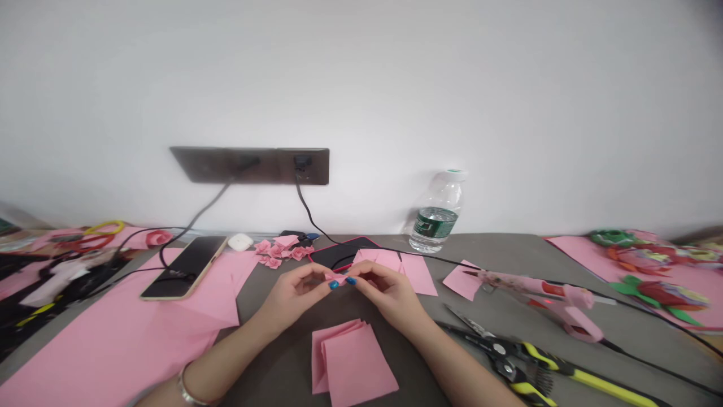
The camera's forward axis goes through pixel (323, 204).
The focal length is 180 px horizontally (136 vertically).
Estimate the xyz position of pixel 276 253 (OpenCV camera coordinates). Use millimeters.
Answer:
(-97, 135, 366)

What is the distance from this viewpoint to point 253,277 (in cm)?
31.8

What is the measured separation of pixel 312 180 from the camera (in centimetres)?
31.4

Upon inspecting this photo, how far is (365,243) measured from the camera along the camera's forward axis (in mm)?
434

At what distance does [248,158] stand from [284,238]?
0.747 feet

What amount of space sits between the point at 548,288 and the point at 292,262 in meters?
0.373

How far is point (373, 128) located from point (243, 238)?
126.3cm

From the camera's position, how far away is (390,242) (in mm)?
404

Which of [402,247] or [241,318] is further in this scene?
[402,247]

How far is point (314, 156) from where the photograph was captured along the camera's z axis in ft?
0.939

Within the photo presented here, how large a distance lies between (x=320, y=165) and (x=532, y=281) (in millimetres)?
368

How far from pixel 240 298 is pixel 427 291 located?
0.302 m

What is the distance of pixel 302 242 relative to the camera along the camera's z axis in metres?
0.403

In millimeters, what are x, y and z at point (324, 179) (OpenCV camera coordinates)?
(2, -59, 309)

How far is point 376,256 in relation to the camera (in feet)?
1.135

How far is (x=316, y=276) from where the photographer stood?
0.946 ft

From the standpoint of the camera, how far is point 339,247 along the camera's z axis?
47.0cm

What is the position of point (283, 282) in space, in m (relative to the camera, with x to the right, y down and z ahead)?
(-0.055, 0.140, 0.240)

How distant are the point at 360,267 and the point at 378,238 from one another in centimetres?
18.4
